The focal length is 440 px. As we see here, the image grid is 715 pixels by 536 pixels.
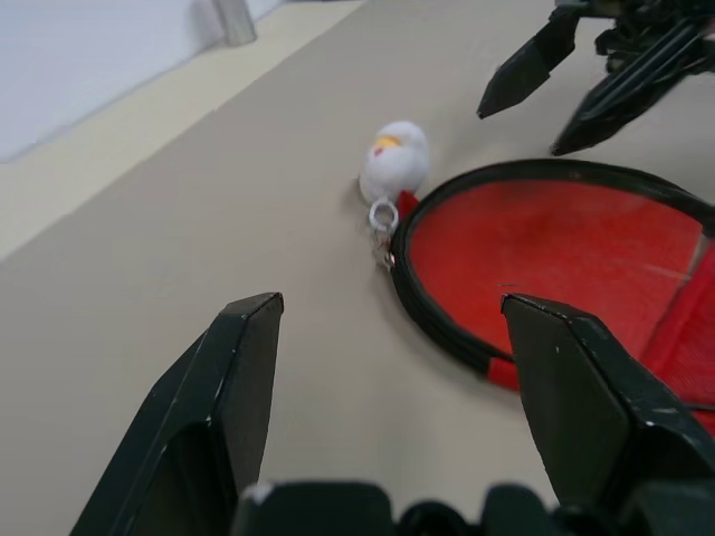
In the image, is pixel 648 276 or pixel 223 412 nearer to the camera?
pixel 223 412

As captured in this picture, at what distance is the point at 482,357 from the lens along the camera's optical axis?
0.210 metres

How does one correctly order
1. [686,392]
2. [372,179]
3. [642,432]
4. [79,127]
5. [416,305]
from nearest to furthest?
[642,432]
[686,392]
[416,305]
[372,179]
[79,127]

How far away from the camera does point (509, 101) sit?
280 millimetres

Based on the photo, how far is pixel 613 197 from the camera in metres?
0.277

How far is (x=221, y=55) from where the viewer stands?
28.49 inches

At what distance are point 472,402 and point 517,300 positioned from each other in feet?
0.404

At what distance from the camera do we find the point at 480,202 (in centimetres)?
29.4

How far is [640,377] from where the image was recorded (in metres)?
0.065

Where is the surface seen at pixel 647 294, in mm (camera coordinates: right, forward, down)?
(147, 223, 10)

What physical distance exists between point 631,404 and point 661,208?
25.4 centimetres

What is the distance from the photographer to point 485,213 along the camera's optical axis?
0.938 ft

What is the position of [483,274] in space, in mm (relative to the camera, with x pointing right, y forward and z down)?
(71, 252, 0)

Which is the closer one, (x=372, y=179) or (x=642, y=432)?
(x=642, y=432)

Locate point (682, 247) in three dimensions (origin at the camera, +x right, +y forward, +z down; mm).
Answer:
(177, 239, -15)

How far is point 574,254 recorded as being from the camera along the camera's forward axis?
251 millimetres

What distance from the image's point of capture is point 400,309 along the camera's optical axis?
10.11 inches

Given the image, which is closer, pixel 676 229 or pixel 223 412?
pixel 223 412

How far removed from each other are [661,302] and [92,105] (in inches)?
28.48

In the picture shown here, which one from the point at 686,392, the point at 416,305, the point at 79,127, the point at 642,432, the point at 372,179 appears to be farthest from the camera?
the point at 79,127

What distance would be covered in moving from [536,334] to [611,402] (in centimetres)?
2.5

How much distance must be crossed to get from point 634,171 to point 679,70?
11.1cm
